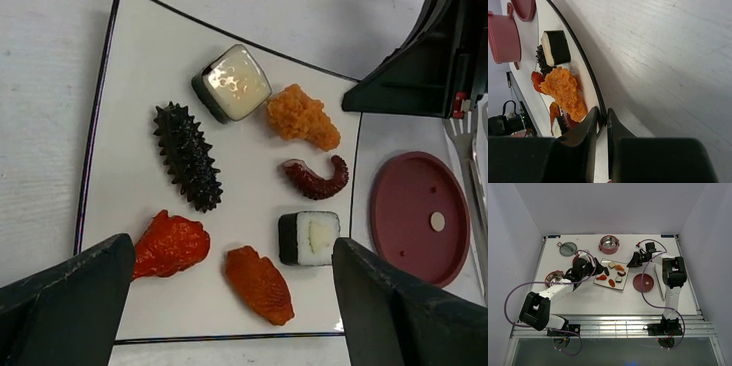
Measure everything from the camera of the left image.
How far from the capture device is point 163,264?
0.767 feet

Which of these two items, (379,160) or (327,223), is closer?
(327,223)

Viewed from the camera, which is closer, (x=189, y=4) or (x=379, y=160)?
(x=189, y=4)

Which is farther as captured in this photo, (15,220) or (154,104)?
(154,104)

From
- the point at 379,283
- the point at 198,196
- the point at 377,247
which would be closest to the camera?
the point at 379,283

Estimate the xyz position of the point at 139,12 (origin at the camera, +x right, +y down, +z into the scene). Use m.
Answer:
(-0.070, -0.114, 0.268)

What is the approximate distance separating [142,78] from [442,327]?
0.803 ft

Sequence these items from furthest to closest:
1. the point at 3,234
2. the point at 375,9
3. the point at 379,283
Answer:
the point at 375,9 > the point at 3,234 > the point at 379,283

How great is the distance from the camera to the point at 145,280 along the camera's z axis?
25.6cm

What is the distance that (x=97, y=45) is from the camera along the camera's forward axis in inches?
10.27

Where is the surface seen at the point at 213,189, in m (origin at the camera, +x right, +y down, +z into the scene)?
(-0.020, 0.005, 0.268)

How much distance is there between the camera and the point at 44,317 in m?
0.086

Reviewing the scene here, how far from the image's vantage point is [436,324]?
0.068 meters

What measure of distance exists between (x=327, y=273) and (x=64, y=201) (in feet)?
0.707

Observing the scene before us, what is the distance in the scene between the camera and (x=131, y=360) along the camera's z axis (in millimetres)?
243

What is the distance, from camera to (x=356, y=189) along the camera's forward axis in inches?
14.43

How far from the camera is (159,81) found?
0.272 m

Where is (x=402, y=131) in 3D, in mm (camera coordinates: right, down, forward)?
(171, -55, 428)

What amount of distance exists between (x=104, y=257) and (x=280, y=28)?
0.947ft

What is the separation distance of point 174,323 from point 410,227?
267 millimetres

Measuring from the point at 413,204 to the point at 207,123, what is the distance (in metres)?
0.249

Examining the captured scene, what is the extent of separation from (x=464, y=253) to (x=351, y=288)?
0.369m

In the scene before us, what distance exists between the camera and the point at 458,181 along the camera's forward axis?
477mm
